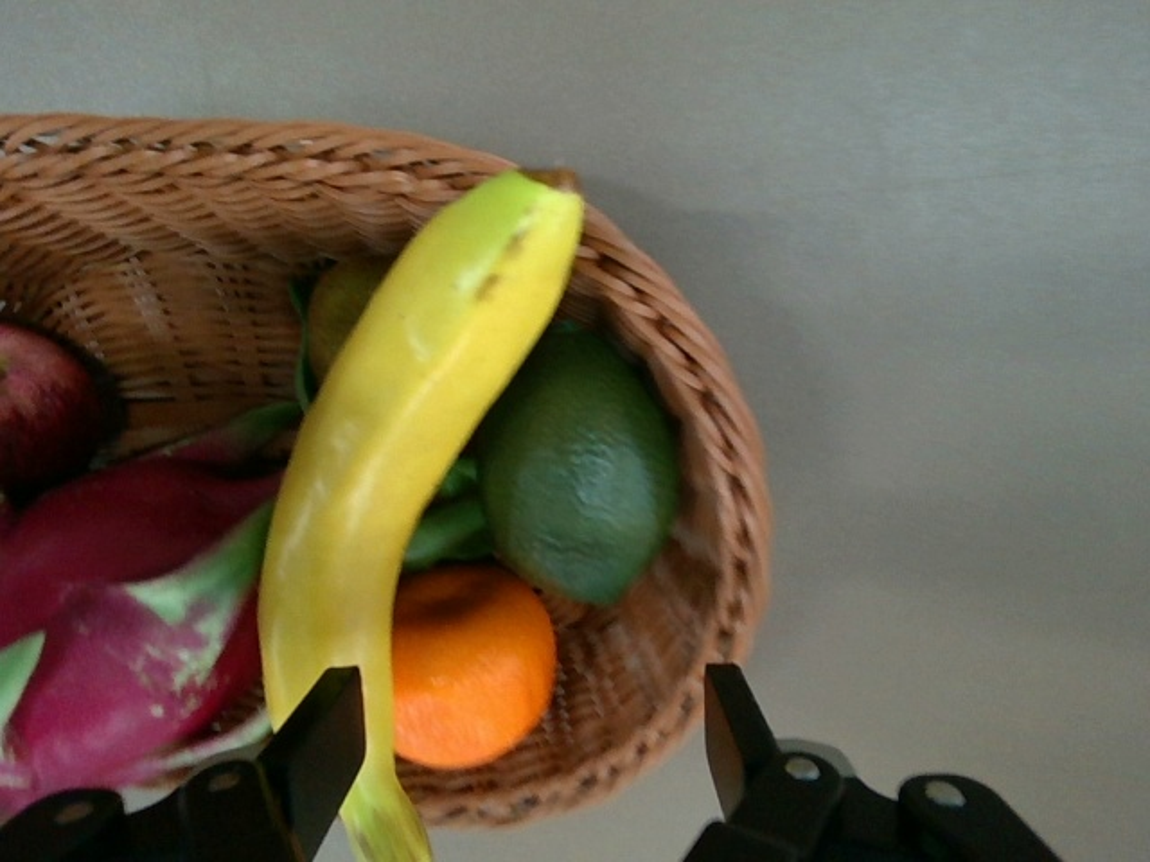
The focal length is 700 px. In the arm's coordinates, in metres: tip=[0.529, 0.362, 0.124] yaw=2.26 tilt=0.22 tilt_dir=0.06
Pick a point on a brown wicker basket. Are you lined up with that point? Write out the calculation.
Brown wicker basket: at (157, 237)
Where the gripper would land: (562, 586)
Offset right in the image: about -0.153 m
Offset up in the image: about 0.102 m
Image right, in the arm's axes = (cos(yaw), sin(yaw)) = (cos(2.26), sin(2.26)) = (-0.636, 0.772)
Image up, in the arm's axes = (-sin(yaw), cos(yaw)) = (-0.772, -0.636)
Move = offset right * image right + offset up * image up = -0.153 * (-0.636, 0.772) + 0.102 * (-0.772, -0.636) = (0.019, -0.183) m
Target = tip + move = (0.529, 0.362) + (0.019, -0.183) = (0.548, 0.179) m
Distance to move = sqrt(0.019^2 + (-0.183)^2) = 0.184 m
Lined up (within 0.02 m)? 0.184 >= 0.02, so no
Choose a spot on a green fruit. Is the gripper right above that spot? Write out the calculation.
Green fruit: at (577, 448)
Where the gripper would land: (562, 586)
Offset right in the image: about 0.005 m
Offset up in the image: about 0.044 m
Image right, in the arm's axes = (cos(yaw), sin(yaw)) = (cos(2.26), sin(2.26)) = (-0.636, 0.772)
Image up, in the arm's axes = (-sin(yaw), cos(yaw)) = (-0.772, -0.636)
Move = offset right * image right + offset up * image up = 0.005 * (-0.636, 0.772) + 0.044 * (-0.772, -0.636) = (-0.037, -0.024) m
Target = tip + move = (0.529, 0.362) + (-0.037, -0.024) = (0.492, 0.338) m
Distance to move = sqrt((-0.037)^2 + (-0.024)^2) = 0.044 m
Lined up (within 0.02 m)? 0.044 >= 0.02, so no
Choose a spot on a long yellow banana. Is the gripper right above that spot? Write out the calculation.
Long yellow banana: at (457, 315)
Where the gripper would land: (562, 586)
Offset right in the image: about -0.020 m
Offset up in the image: about 0.085 m
Image right, in the arm's axes = (cos(yaw), sin(yaw)) = (cos(2.26), sin(2.26)) = (-0.636, 0.772)
Image up, in the arm's axes = (-sin(yaw), cos(yaw)) = (-0.772, -0.636)
Move = offset right * image right + offset up * image up = -0.020 * (-0.636, 0.772) + 0.085 * (-0.772, -0.636) = (-0.053, -0.070) m
Target = tip + move = (0.529, 0.362) + (-0.053, -0.070) = (0.476, 0.292) m
Distance to move = sqrt((-0.053)^2 + (-0.070)^2) = 0.088 m
Lined up (within 0.02 m)? 0.088 >= 0.02, so no
